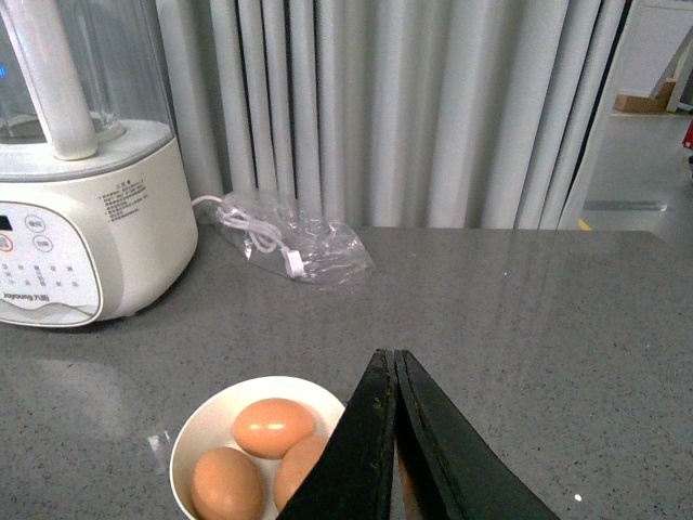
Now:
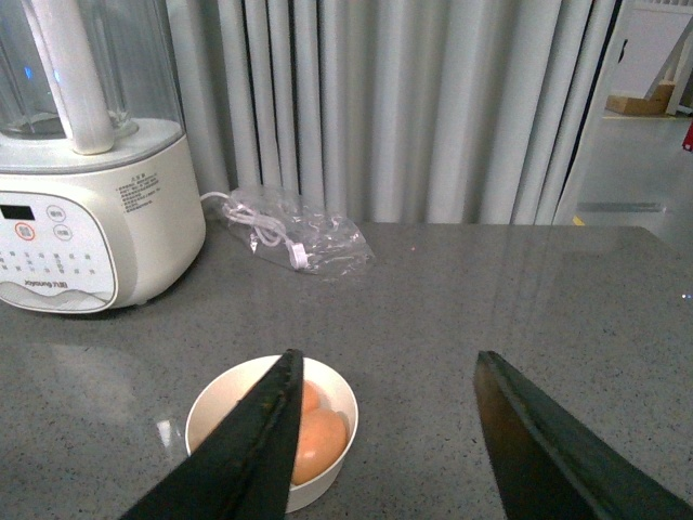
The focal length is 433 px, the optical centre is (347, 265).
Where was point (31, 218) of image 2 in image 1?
[9, 228]
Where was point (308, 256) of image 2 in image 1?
[304, 264]
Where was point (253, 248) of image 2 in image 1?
[248, 255]
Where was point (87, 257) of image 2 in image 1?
[69, 269]
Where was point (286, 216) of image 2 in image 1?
[281, 221]
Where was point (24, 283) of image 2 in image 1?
[3, 296]
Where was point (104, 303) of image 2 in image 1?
[89, 317]
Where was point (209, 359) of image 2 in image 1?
[199, 376]
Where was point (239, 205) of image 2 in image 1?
[233, 209]
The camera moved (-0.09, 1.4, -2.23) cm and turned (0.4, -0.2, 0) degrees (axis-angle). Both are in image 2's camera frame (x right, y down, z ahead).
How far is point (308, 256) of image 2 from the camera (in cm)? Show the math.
In image 1: (304, 264)
Lens distortion: small
Without the rotation = (304, 264) rotated by (-0.4, 0.2, 0) degrees = (306, 267)
Disparity in y = 267 - 256 = 11 px
Pixels from centre = 267 - 265 = 2 px
Depth = (focal length * move down - pixels from centre * move ahead) / disparity = (433 * 1.4 - 2 * (-2.23)) / 11 = (606.2 - (-4.46)) / 11 = 610.66 / 11 = 55.5 cm
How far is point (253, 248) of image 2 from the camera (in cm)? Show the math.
In image 1: (248, 255)
Lens distortion: small
Without the rotation = (248, 255) rotated by (-0.4, 0.2, 0) degrees = (250, 258)
Disparity in y = 258 - 248 = 10 px
Pixels from centre = 258 - 265 = -7 px
Depth = (focal length * move down - pixels from centre * move ahead) / disparity = (433 * 1.4 - (-7) * (-2.23)) / 10 = (606.2 - 15.61) / 10 = 590.59 / 10 = 59.1 cm
